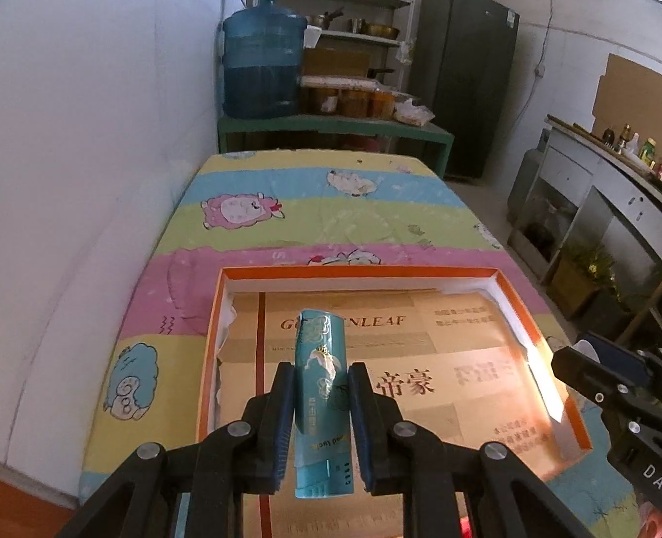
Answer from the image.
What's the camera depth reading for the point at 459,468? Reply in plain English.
Seen from the camera, the point at 459,468 lies at a depth of 2 inches.
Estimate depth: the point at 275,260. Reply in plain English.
In this image, the depth of the point at 275,260 is roughly 13 inches.
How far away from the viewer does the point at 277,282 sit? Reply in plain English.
Seen from the camera, the point at 277,282 lies at a depth of 11 inches.
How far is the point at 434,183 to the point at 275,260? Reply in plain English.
The point at 275,260 lies at a distance from the point at 434,183 of about 16 inches.
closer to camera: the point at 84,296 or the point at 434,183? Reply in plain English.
Between the point at 434,183 and the point at 84,296, the nearer to the camera turns out to be the point at 84,296.
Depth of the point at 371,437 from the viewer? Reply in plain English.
The camera depth at the point at 371,437 is 3 inches.
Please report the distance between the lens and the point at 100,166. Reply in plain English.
Relative to the camera, the point at 100,166 sits at a depth of 8 inches.
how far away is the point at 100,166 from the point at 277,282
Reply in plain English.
The Euclidean distance from the point at 277,282 to the point at 100,166 measures 8 inches.
